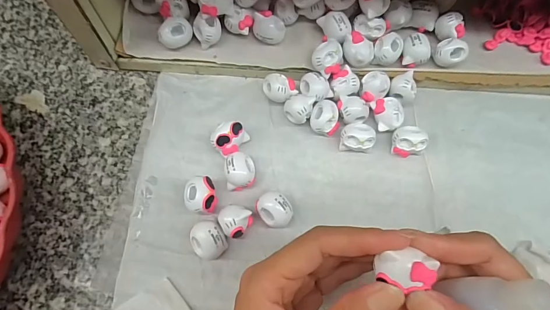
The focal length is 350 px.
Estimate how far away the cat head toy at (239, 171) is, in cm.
25.1
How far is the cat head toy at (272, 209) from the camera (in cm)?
24.3
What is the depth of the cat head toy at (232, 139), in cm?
25.5
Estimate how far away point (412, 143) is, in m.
0.26
